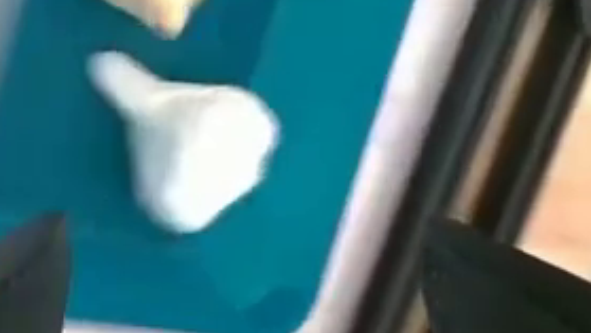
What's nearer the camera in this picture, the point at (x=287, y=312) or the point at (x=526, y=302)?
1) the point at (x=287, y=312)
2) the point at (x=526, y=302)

2

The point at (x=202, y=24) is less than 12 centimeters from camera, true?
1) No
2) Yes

1

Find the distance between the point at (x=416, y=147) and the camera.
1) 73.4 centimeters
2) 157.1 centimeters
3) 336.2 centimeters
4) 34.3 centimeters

4

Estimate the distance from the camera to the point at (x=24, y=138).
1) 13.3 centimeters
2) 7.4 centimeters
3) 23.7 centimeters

3

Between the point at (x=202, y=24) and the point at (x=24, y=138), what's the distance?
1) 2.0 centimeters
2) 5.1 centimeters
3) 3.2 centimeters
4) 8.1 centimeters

4

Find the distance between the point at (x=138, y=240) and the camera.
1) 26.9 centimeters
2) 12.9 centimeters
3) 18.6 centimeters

1

